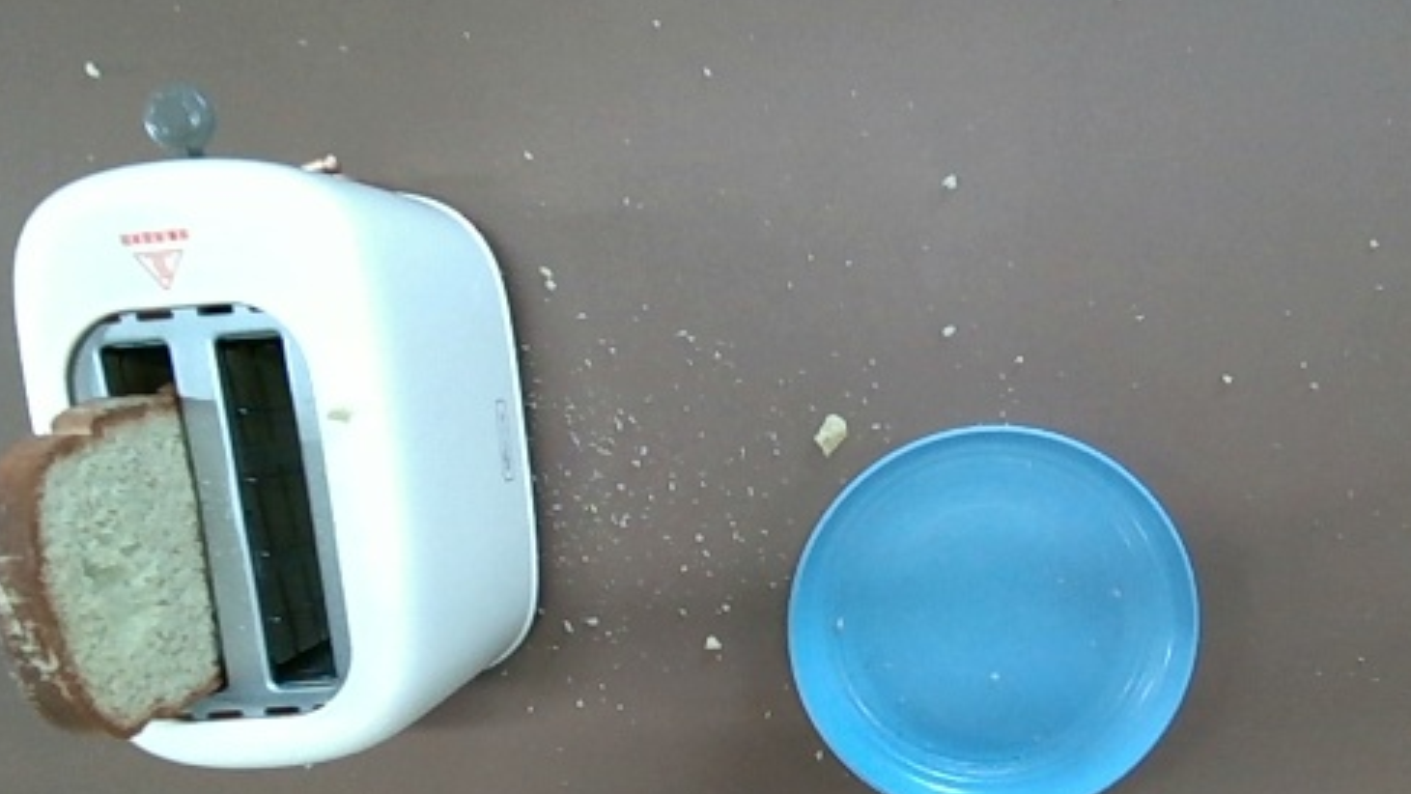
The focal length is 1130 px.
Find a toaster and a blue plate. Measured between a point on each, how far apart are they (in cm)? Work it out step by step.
Toaster: pixel (415, 418), depth ≈ 41.3 cm
Blue plate: pixel (995, 621), depth ≈ 55.9 cm
Offset in the image plane ≈ 24.7 cm
Depth offset = 55.9 − 41.3 = 14.6 cm
Straight-line distance = √(offset in the image plane² + depth offset²) = √(24.7² + 14.6²) = 28.7 cm
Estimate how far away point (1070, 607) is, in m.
0.556
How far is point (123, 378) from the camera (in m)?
0.404
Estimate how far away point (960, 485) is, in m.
0.543
